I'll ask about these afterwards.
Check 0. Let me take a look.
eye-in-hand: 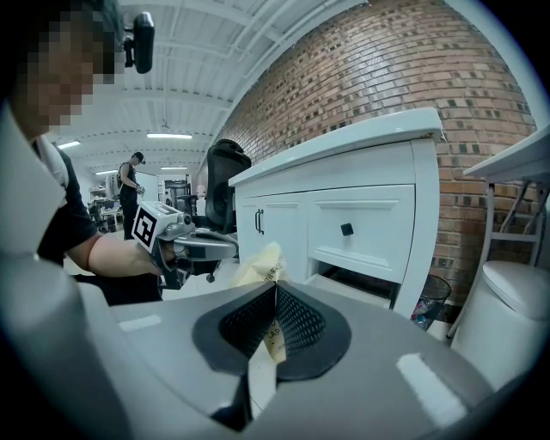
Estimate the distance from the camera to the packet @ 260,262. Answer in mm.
roughly 119 mm
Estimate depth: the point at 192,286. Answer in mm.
roughly 871 mm
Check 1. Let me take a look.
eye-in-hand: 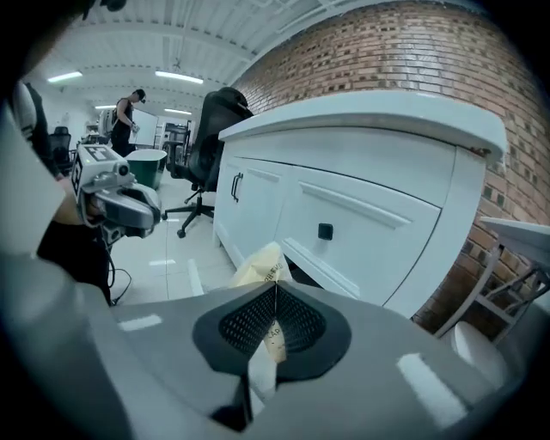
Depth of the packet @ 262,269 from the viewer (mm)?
roughly 125 mm
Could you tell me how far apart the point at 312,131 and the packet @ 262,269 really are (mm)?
roughly 286 mm
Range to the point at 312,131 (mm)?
roughly 248 mm
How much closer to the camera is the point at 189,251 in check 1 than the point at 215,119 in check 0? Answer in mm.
1835 mm
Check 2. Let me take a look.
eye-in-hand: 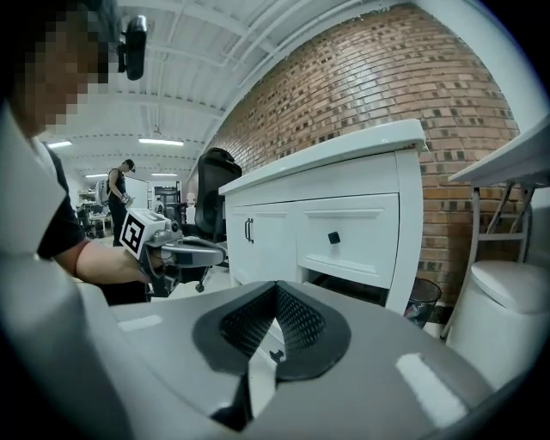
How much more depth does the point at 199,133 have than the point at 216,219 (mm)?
roughly 1849 mm
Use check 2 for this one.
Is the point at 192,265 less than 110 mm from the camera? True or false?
false
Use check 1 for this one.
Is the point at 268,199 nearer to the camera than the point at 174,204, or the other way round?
the point at 268,199
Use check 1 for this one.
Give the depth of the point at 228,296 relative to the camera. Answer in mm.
roughly 72 mm
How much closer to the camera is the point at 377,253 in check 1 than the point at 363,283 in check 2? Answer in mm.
107 mm
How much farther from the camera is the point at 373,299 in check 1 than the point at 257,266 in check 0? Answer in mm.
46 mm
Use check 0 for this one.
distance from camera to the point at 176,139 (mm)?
roughly 3111 mm
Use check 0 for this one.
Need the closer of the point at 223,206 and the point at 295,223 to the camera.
the point at 295,223
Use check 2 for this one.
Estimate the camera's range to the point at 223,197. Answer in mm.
roughly 1046 mm
